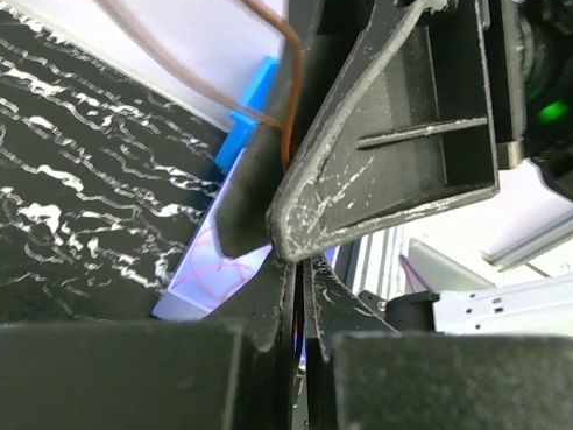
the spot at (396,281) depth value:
70.3 cm
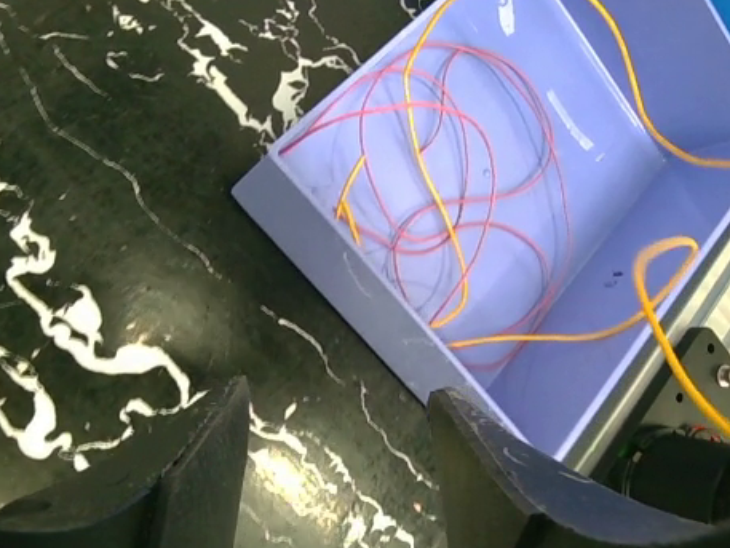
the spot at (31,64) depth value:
25.2 cm
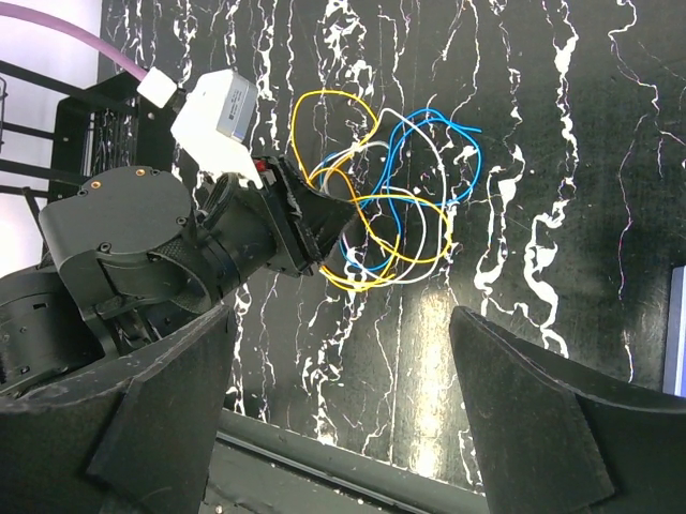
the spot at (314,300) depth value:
44.2 cm
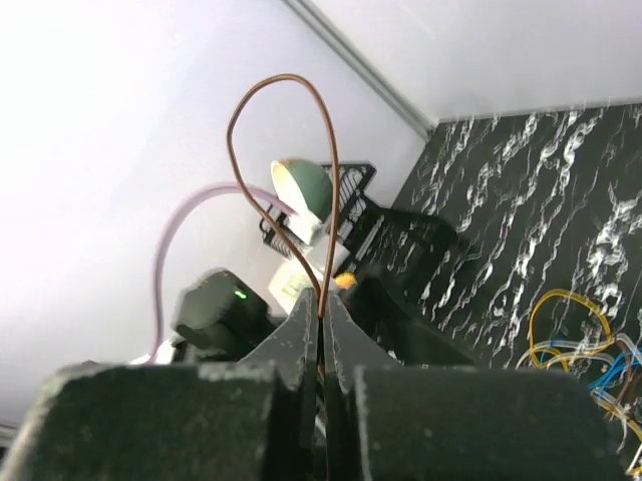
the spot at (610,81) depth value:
60.7 cm
